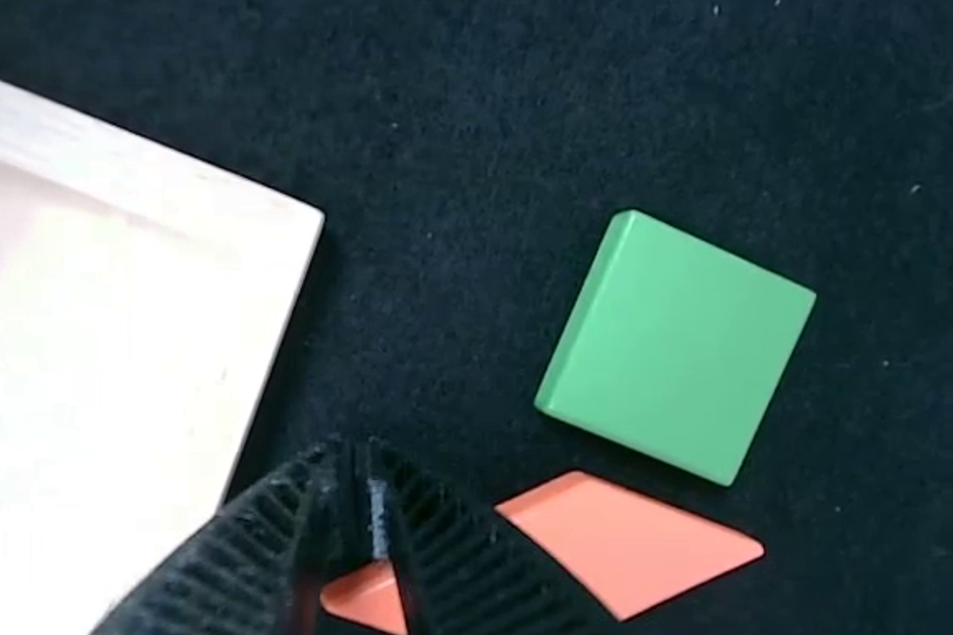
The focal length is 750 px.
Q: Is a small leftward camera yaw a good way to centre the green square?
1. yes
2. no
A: 2
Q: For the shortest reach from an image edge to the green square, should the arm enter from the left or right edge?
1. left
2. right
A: 2
